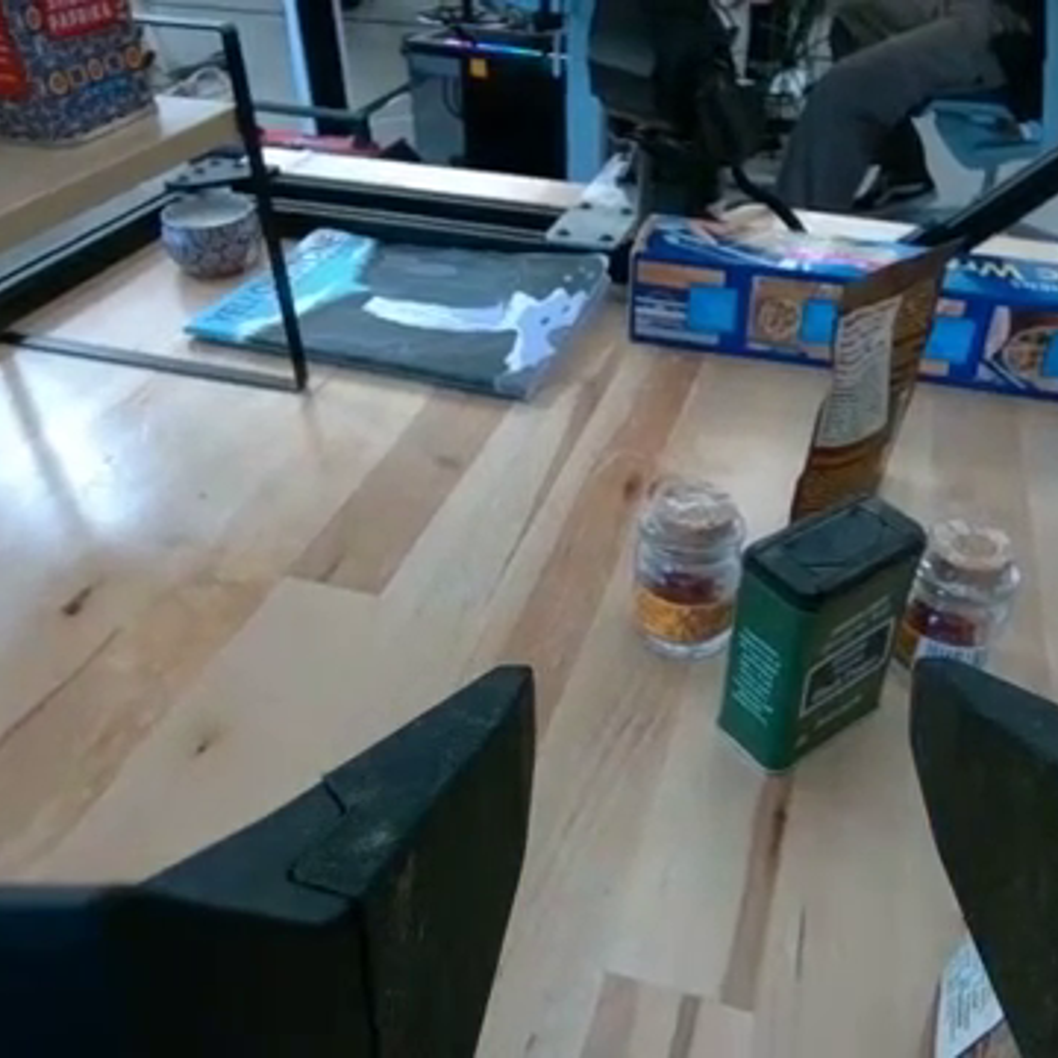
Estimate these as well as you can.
To tow the green tin at (x=833, y=568) further from the centre of the photo, which side of it should the rope be tied to, right or left?
a: left
b: right
b: right
The green tin at (x=833, y=568) lands on which side, right or left, if the image is flipped side-to-side?
a: right
b: left
b: left
